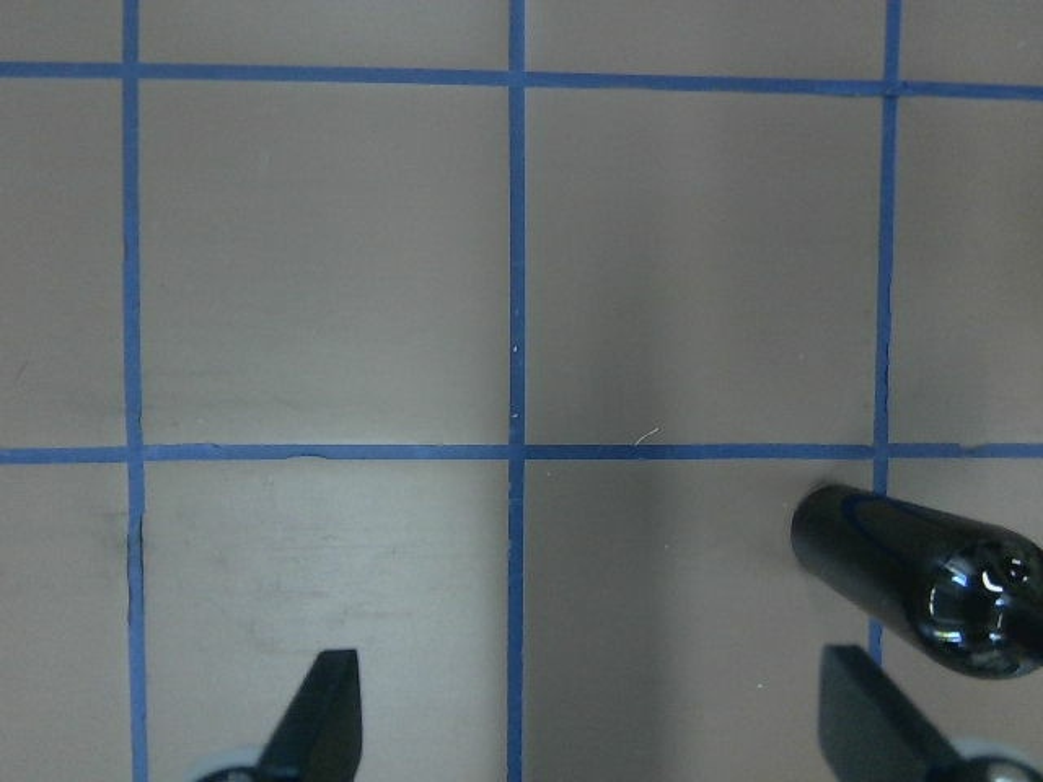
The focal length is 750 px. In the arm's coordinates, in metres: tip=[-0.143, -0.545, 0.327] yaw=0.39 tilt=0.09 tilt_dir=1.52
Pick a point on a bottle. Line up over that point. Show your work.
Bottle: at (954, 582)
Going straight down, the gripper lands at: (525, 471)
Error right in the picture: about 0.185 m
Error up in the picture: about -0.033 m
Picture right, in the arm's axes = (cos(yaw), sin(yaw)) = (cos(0.39), sin(0.39)) = (0.925, 0.380)
Picture up, in the arm's axes = (-sin(yaw), cos(yaw)) = (-0.380, 0.925)
Move = error right * picture right + error up * picture up = 0.185 * (0.925, 0.380) + (-0.033) * (-0.380, 0.925) = (0.184, 0.040) m
Target = tip + move = (-0.143, -0.545) + (0.184, 0.040) = (0.041, -0.505) m
Distance to move = sqrt(0.184^2 + 0.040^2) = 0.188 m
Already lined up (within 0.02 m)? 0.188 >= 0.02, so no
